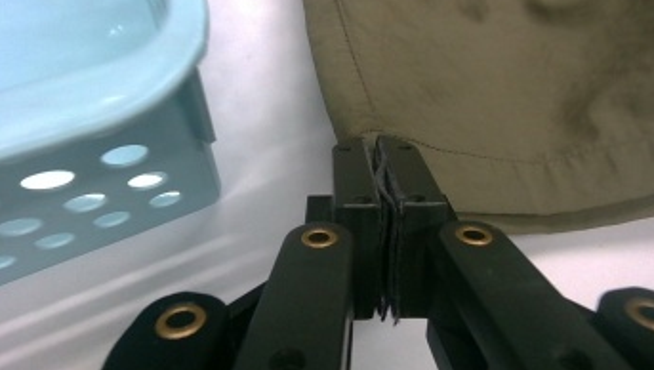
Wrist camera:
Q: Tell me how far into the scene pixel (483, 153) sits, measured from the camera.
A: 15.5 cm
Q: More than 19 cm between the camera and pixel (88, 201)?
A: no
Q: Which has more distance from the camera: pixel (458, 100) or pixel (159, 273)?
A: pixel (458, 100)
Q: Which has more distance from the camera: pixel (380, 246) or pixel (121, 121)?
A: pixel (380, 246)
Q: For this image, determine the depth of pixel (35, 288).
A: 12.6 cm
